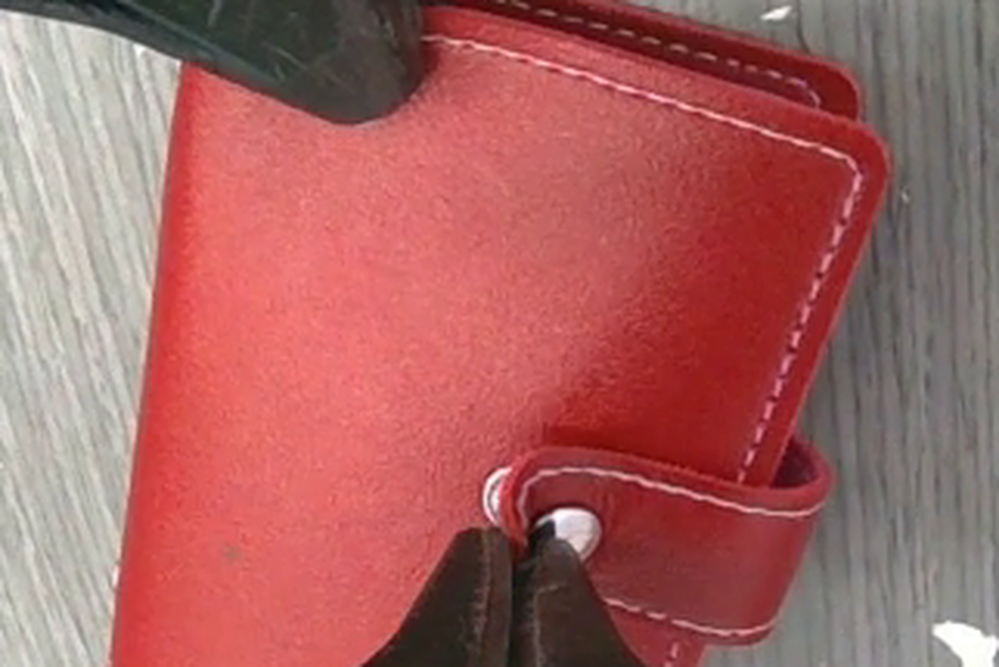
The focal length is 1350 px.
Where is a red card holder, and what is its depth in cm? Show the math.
Position in the image: (497, 290)
Endpoints: (150, 341), (797, 418)
Apparent span = √((797 - 150)² + (418 - 341)²) = 652 px
Actual span ≈ 7.5 cm
Depth = focal length × actual span / apparent span = 1350 × 7.5 / 652 = 15.5 cm
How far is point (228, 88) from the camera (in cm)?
14.4
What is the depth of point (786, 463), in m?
0.15
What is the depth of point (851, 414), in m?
0.16
